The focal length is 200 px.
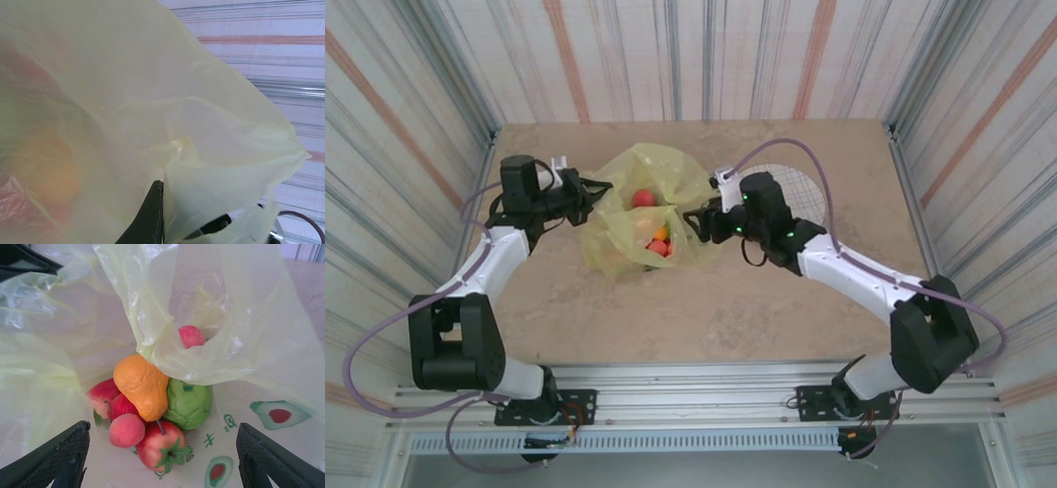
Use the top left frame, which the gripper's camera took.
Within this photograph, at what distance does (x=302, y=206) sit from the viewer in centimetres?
71.5

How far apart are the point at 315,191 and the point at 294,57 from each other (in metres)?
0.487

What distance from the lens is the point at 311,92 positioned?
29.67 inches

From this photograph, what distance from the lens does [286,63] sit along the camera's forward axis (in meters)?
0.654

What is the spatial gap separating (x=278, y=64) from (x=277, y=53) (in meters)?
0.074

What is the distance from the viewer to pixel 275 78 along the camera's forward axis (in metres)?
0.770

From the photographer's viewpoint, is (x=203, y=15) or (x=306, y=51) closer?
(x=203, y=15)

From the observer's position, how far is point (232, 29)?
0.554 meters

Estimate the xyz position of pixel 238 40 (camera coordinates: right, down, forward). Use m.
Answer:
(0.235, -0.242, 0.593)

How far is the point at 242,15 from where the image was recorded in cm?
49.7

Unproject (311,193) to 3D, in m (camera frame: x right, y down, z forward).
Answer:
(0.551, 0.265, 0.714)

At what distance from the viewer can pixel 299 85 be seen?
0.757m

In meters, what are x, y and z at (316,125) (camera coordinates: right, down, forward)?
(0.596, 0.018, 0.749)

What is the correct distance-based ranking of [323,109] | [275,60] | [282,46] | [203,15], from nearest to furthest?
[203,15] < [282,46] < [275,60] < [323,109]

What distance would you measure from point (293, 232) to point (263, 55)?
0.640m

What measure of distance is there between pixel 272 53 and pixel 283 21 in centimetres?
14.8

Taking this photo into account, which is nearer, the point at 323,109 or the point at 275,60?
the point at 275,60

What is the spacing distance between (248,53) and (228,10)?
20.9 centimetres

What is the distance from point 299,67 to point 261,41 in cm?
20.3

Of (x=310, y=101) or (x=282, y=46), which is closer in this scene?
(x=282, y=46)

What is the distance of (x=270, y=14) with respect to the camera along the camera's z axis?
477 millimetres

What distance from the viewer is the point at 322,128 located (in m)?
0.742

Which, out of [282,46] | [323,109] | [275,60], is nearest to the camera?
[282,46]
